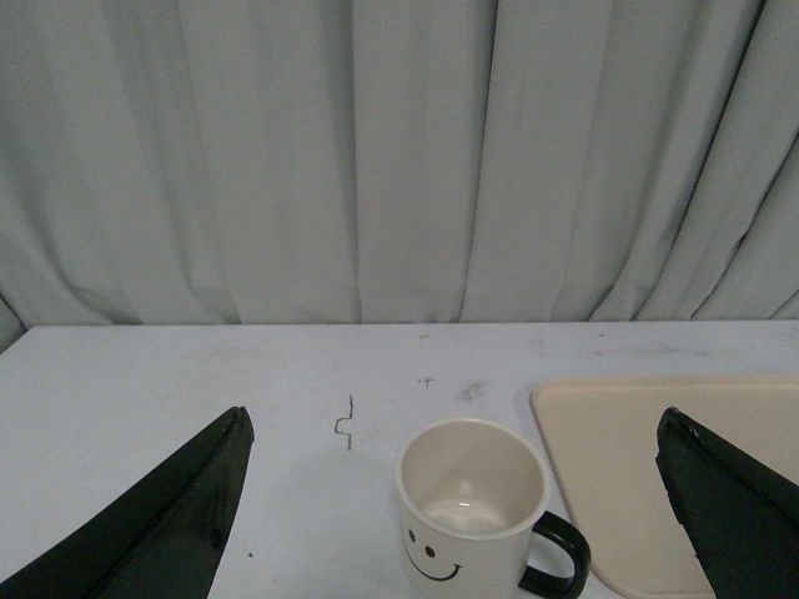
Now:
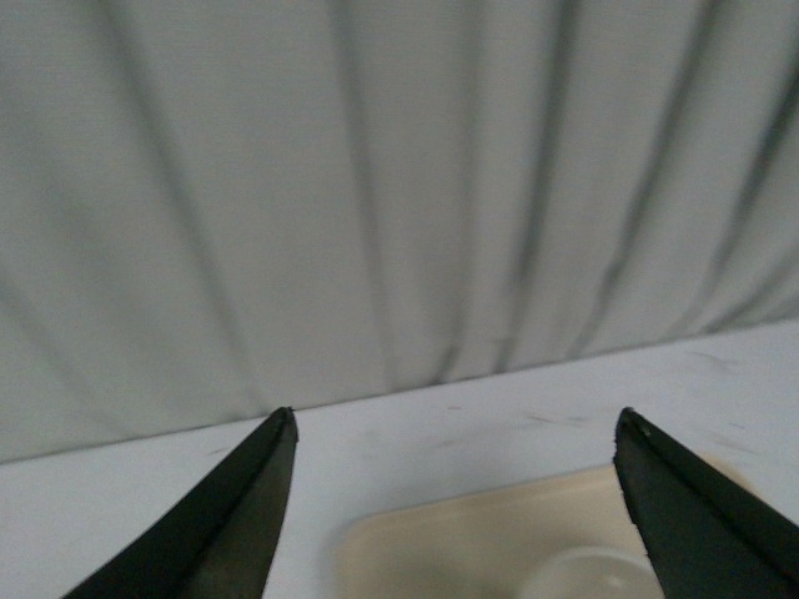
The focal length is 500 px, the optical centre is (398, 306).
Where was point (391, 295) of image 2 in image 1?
[582, 230]
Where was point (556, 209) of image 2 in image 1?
[713, 179]
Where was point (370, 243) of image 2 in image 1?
[583, 186]
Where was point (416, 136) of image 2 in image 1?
[631, 116]
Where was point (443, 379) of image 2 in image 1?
[593, 316]
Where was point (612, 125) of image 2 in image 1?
[765, 121]
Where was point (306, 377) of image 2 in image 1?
[504, 288]
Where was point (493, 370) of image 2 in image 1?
[632, 315]
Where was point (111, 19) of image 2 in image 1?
[496, 22]
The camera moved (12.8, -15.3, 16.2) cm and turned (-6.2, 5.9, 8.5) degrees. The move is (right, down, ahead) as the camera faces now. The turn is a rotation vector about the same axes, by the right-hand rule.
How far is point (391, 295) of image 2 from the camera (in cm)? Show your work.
Match in image 1: (582, 230)
Lens distortion: small
Corrected for the turn = (582, 230) rotated by (6.2, -5.9, -8.5) degrees = (512, 154)
Shift in y = 154 − 295 = -141 px
Pixels from centre = 154 − 306 = -152 px
Depth = (focal length × move down − pixels from centre × move ahead) / shift = (500 × (-15.3) − (-152) × 16.2) / (-141) = (-7650 − (-2462.4)) / (-141) = -5187.6 / (-141) = 36.8 cm
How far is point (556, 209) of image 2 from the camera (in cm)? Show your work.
Match in image 1: (713, 179)
Lens distortion: small
Corrected for the turn = (713, 179) rotated by (6.2, -5.9, -8.5) degrees = (630, 87)
Shift in y = 87 − 209 = -122 px
Pixels from centre = 87 − 306 = -219 px
Depth = (focal length × move down − pixels from centre × move ahead) / shift = (500 × (-15.3) − (-219) × 16.2) / (-122) = (-7650 − (-3547.8)) / (-122) = -4102.2 / (-122) = 33.6 cm
